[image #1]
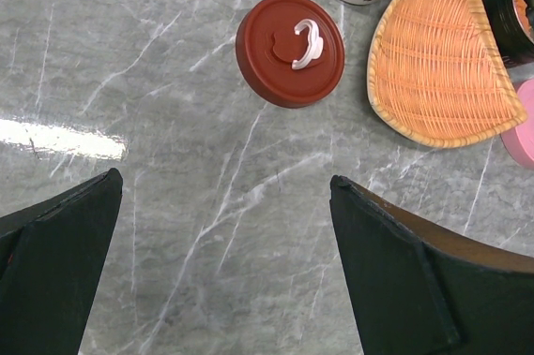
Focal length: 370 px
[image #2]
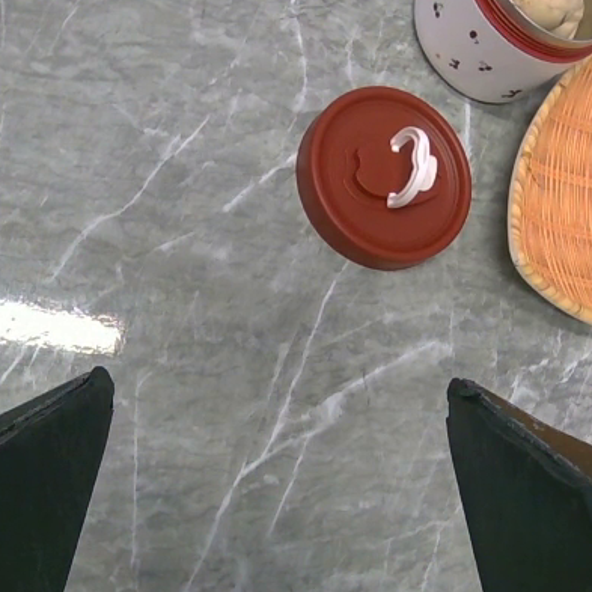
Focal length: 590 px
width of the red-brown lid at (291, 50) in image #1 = 4.4 inches
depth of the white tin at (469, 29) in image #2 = 14.2 inches
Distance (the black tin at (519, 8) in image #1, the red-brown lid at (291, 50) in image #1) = 11.7 inches
